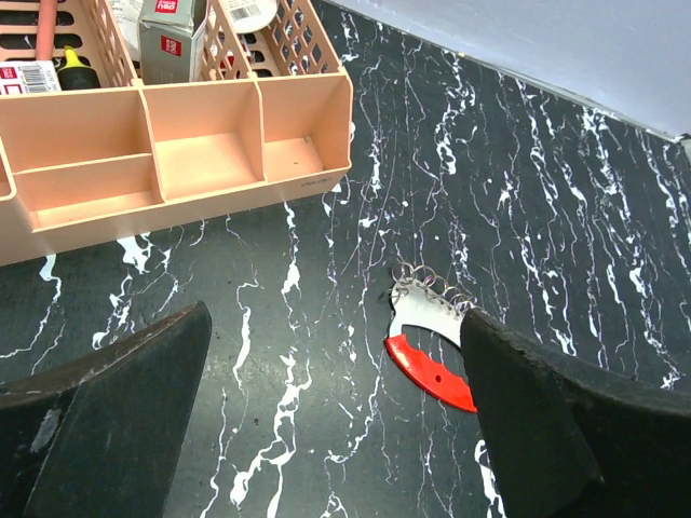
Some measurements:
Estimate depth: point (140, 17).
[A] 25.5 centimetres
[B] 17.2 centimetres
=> [A] 25.5 centimetres
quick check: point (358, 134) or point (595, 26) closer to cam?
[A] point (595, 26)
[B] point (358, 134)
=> [B] point (358, 134)
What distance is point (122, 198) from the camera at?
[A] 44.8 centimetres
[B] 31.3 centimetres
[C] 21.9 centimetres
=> [B] 31.3 centimetres
